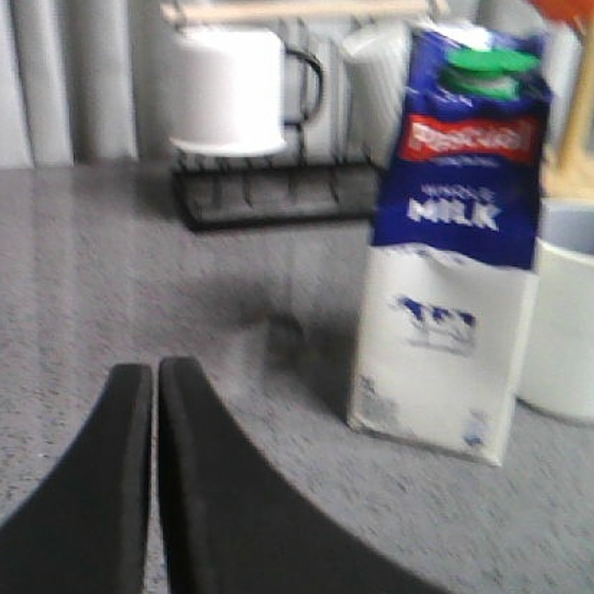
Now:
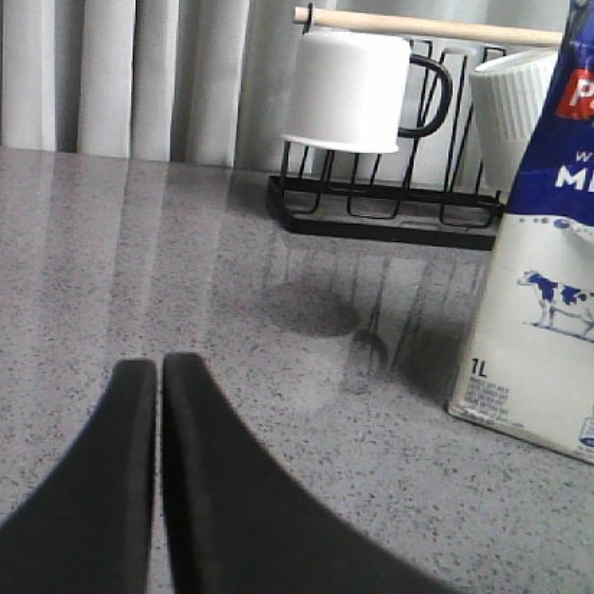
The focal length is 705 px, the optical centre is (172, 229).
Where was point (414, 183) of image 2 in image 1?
[308, 158]
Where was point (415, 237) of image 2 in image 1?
[313, 221]
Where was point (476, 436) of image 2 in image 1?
[374, 448]
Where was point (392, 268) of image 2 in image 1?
[295, 263]
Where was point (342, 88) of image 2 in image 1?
[224, 95]
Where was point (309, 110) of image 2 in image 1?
[194, 118]
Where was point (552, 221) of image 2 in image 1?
[413, 251]
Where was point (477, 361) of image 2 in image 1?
[366, 379]
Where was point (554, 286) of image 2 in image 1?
[423, 308]
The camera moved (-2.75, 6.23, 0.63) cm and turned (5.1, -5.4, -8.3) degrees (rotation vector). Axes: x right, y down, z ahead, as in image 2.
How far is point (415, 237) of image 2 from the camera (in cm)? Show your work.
In image 1: (313, 221)
Lens distortion: small
Corrected for the turn = (313, 221) rotated by (-5.1, 5.4, 8.3) degrees = (379, 310)
Shift in y = 310 - 237 = 73 px
Pixels from centre = 310 - 229 = 81 px
Depth = (focal length × move down - pixels from centre × move ahead) / shift = (705 × 6.23 - 81 × 0.63) / 73 = (4392.15 - 51.03) / 73 = 4341.12 / 73 = 59.5 cm
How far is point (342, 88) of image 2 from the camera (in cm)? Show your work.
In image 1: (224, 95)
Lens distortion: small
Corrected for the turn = (224, 95) rotated by (-5.1, 5.4, 8.3) degrees = (305, 171)
Shift in y = 171 - 88 = 83 px
Pixels from centre = 171 - 229 = -58 px
Depth = (focal length × move down - pixels from centre × move ahead) / shift = (705 × 6.23 - (-58) × 0.63) / 83 = (4392.15 - (-36.54)) / 83 = 4428.69 / 83 = 53.4 cm
